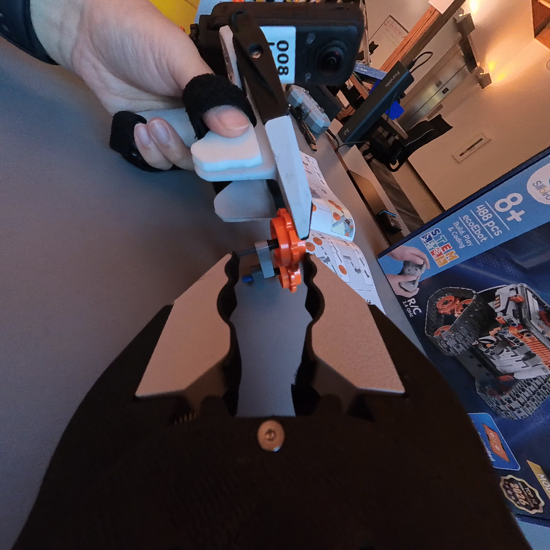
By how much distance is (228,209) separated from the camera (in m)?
0.175

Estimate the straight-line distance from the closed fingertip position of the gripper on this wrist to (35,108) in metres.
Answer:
0.190

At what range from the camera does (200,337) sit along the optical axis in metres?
0.079

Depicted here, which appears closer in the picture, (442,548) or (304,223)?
(442,548)

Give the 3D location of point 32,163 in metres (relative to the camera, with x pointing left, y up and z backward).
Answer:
(0.145, 0.067, -0.139)

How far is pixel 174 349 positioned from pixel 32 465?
0.076 m

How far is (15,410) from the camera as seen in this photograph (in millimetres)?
90

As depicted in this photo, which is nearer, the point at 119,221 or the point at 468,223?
the point at 119,221

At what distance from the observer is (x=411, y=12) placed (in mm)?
4358

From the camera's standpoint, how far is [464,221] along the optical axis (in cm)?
27.8

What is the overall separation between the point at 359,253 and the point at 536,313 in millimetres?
183

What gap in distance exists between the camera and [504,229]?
0.823 ft

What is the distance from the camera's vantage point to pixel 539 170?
0.232m

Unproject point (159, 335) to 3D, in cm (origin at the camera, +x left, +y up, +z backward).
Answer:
(4.0, -2.1, -7.9)

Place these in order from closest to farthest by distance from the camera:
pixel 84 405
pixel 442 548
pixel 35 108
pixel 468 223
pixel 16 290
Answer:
pixel 442 548 < pixel 84 405 < pixel 16 290 < pixel 35 108 < pixel 468 223

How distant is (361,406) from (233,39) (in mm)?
188

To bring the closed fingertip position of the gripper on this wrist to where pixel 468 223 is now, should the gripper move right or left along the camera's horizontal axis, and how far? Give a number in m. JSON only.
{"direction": "right", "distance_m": 0.232}

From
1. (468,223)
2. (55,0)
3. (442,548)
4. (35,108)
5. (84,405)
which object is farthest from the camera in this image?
(468,223)

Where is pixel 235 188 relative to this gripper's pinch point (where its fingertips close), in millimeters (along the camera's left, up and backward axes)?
(29, 54, -26)

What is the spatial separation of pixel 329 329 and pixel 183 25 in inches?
16.95

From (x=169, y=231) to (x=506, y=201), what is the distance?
34.2cm

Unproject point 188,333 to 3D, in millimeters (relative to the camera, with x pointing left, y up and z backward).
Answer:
(30, -20, -80)

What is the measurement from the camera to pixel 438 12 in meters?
2.343

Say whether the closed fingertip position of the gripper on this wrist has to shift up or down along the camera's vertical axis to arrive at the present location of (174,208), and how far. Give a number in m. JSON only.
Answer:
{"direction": "up", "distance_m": 0.040}

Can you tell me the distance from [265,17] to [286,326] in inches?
8.82

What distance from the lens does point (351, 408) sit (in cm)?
6.6

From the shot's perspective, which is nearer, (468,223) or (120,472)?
(120,472)
